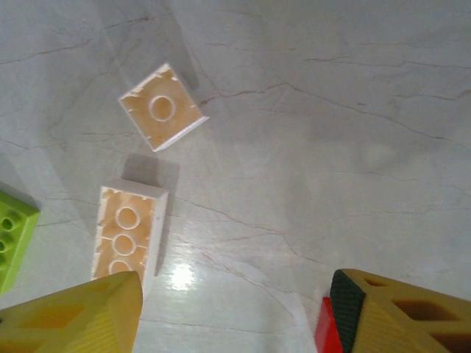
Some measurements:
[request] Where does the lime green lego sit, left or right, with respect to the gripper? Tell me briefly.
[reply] left
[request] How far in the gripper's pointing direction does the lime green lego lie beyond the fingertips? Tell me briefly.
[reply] 7.7 centimeters more.
